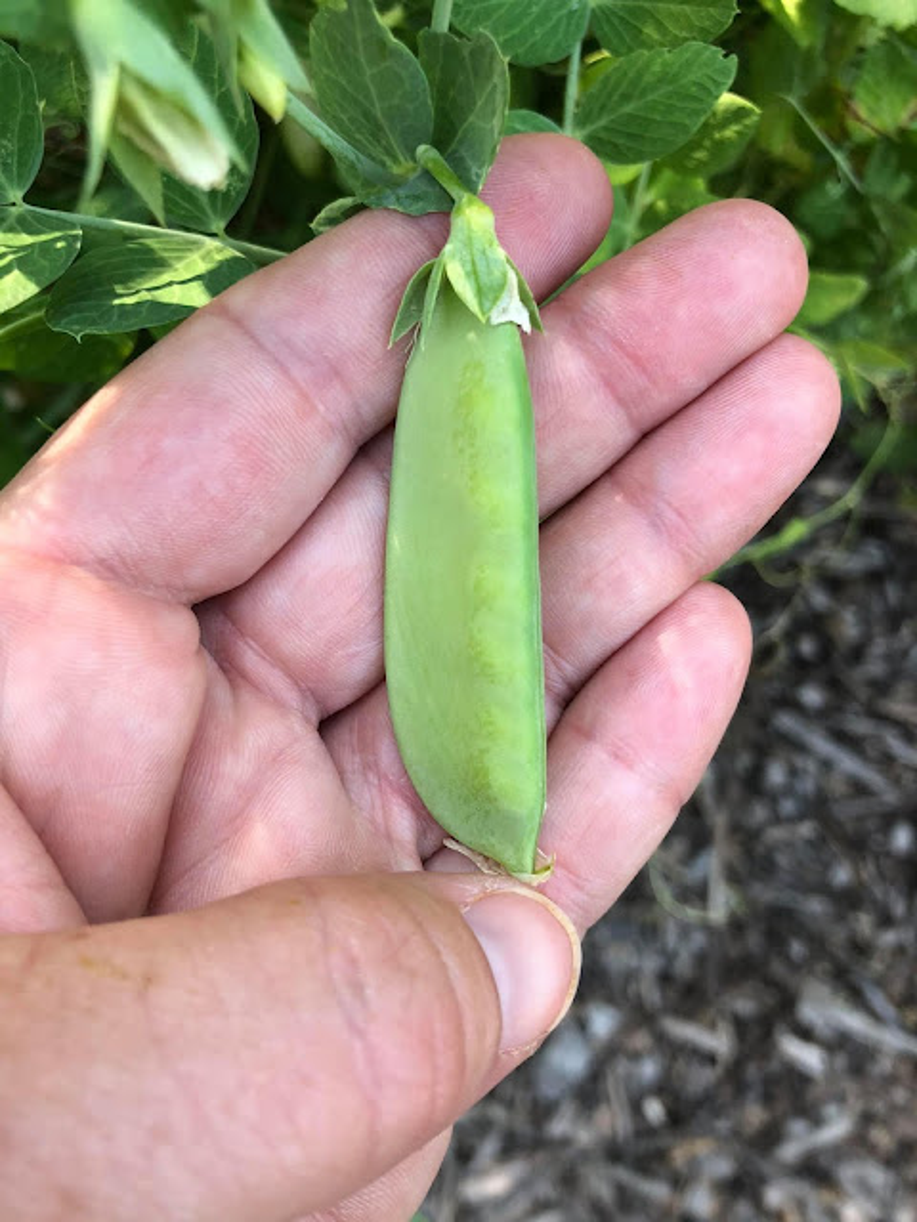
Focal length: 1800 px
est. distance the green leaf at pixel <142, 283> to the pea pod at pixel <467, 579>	2.2 inches
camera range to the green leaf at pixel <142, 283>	8.9 inches
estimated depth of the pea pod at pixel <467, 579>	9.2 inches
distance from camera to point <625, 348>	10.0 inches
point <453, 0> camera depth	8.9 inches
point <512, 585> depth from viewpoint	9.1 inches
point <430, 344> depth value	9.2 inches
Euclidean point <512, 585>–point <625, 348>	1.8 inches
